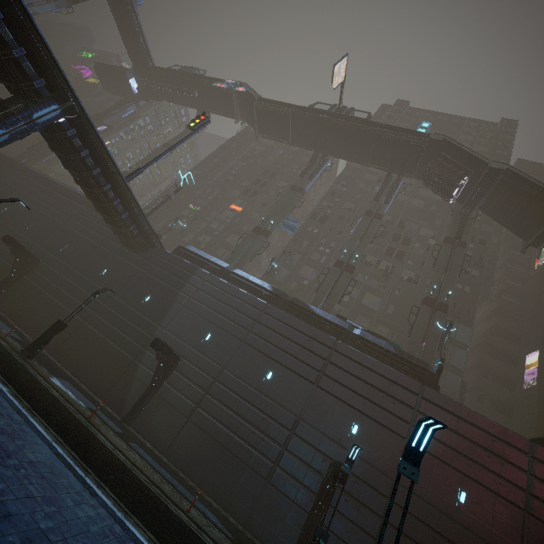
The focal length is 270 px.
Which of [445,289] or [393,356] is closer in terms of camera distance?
[393,356]

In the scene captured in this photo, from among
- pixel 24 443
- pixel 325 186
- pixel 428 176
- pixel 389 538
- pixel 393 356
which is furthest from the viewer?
pixel 325 186

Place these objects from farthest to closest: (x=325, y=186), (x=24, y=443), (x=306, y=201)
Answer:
(x=325, y=186) > (x=306, y=201) > (x=24, y=443)

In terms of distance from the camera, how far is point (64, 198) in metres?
31.4

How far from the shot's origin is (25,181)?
111 ft

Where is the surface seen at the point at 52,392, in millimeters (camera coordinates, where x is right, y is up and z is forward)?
(-10710, -5862, 13258)

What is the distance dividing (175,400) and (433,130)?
7145cm

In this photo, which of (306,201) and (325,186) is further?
(325,186)

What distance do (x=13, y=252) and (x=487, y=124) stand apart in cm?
8041

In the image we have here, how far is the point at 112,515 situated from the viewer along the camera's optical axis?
24.5ft

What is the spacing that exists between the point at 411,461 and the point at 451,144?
114ft

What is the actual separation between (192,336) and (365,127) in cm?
3194

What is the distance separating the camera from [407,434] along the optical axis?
639 inches

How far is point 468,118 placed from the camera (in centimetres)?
5841

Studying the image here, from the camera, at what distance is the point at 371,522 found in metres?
14.0

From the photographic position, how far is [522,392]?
2862cm

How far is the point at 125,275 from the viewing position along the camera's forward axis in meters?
24.6

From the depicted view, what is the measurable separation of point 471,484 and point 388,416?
4.98 metres

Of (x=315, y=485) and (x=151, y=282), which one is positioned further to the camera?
(x=151, y=282)

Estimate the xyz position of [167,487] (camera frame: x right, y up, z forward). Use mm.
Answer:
(-4660, -9642, 12172)

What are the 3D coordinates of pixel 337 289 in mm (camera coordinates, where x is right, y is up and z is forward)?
(6619, -1751, 27328)

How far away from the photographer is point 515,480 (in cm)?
1469

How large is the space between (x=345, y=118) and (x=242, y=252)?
2202cm
